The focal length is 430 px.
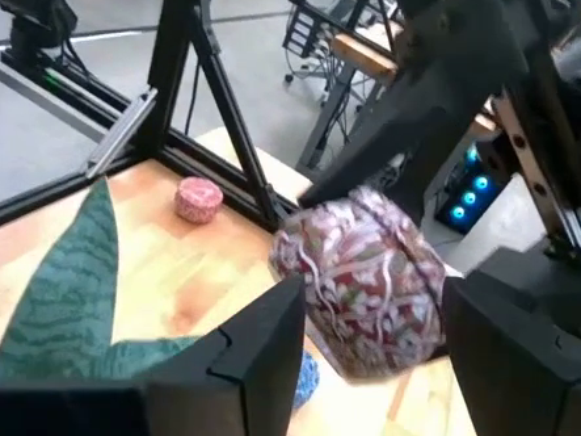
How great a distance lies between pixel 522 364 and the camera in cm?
6.5

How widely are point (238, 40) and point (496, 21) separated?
380.2 cm

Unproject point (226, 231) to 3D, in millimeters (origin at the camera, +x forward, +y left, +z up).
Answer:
(618, 89, -19)

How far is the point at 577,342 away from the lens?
0.066 meters

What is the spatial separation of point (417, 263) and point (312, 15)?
1.907 m

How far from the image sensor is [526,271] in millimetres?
157

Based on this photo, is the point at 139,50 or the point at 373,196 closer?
the point at 373,196

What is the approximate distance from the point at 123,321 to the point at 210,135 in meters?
0.388

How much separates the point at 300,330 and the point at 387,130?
0.067 metres

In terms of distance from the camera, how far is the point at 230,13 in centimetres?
391.1

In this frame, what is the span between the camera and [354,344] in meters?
0.115

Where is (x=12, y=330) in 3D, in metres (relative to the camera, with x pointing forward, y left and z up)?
(0.241, 0.146, -0.059)

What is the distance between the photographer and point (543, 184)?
146mm

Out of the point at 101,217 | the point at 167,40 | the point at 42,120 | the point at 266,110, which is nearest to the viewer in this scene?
the point at 101,217

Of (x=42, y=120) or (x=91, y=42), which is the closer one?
(x=42, y=120)

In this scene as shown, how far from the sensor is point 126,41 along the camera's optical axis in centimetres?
291.3

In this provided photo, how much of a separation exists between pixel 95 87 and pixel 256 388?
77.9 centimetres

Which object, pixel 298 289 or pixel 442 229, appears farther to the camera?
pixel 442 229

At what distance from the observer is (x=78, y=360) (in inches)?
9.96

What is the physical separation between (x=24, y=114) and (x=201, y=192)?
1782mm

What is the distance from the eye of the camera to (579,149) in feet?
0.424

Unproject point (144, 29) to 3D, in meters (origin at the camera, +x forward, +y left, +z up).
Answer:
(3.132, 1.012, 1.325)

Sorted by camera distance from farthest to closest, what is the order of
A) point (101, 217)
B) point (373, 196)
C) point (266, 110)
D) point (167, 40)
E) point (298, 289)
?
1. point (266, 110)
2. point (167, 40)
3. point (101, 217)
4. point (373, 196)
5. point (298, 289)
